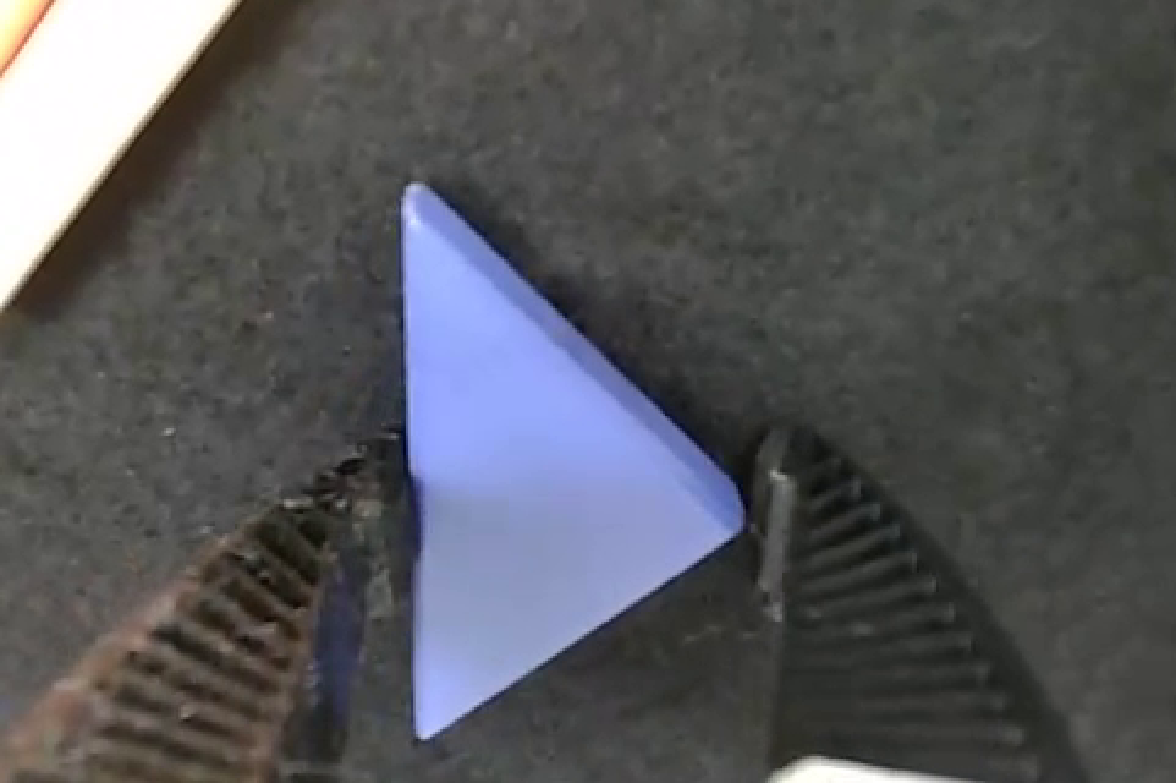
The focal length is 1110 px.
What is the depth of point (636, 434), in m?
0.106
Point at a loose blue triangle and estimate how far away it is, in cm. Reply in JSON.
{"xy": [524, 471], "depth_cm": 11.0}
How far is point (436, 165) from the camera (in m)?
0.103
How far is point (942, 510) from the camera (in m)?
0.120
